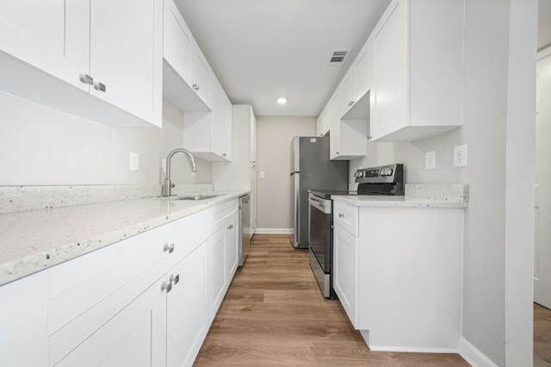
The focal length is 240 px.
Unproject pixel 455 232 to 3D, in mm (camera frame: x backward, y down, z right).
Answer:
(-1326, 272, 1004)

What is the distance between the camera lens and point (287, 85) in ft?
10.0

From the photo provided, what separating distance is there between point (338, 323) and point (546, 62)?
8.19 ft

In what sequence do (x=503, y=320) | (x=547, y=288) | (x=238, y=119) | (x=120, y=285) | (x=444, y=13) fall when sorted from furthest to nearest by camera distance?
(x=238, y=119), (x=547, y=288), (x=444, y=13), (x=503, y=320), (x=120, y=285)

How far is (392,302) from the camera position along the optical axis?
1343mm

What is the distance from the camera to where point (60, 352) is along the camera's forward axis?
446mm

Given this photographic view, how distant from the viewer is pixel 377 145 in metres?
2.48

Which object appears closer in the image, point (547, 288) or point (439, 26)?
point (439, 26)

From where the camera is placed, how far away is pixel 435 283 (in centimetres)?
133

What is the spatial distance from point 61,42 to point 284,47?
72.2 inches

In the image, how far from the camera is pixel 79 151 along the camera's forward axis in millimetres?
1168

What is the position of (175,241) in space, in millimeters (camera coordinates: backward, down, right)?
(-933, 229, -395)

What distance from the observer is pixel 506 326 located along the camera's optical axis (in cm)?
107

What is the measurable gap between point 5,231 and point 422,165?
2.05 m

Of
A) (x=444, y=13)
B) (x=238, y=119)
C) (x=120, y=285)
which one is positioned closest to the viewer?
(x=120, y=285)

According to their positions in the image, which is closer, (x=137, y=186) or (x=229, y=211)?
(x=137, y=186)

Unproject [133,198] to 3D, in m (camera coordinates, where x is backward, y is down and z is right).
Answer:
(-1.53, 0.10, -0.91)

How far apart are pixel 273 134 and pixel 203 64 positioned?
245cm

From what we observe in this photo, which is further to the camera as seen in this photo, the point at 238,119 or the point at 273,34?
the point at 238,119

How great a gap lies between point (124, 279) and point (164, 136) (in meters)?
1.64

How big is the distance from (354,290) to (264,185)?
10.4 ft

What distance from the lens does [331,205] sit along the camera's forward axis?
194cm

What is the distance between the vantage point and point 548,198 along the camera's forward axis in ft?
5.81
